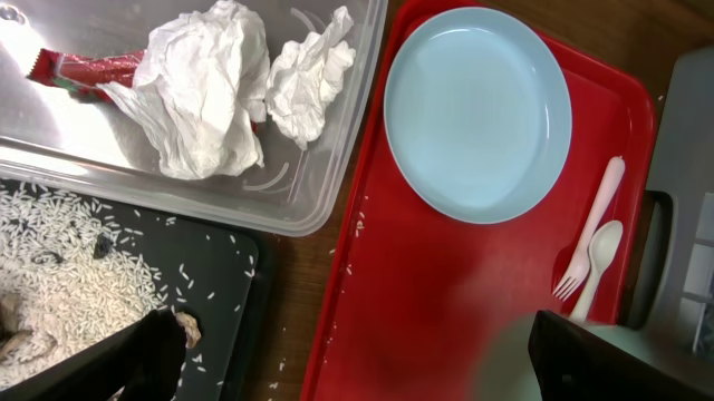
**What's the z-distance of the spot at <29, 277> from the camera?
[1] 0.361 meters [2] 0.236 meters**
2

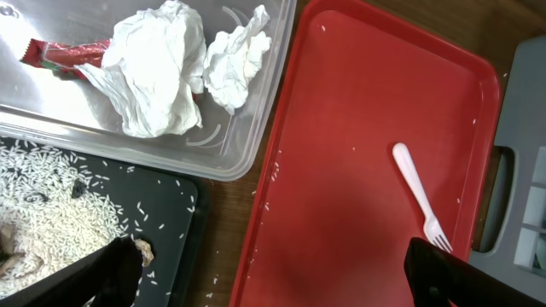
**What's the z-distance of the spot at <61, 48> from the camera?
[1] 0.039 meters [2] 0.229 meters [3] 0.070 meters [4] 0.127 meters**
2

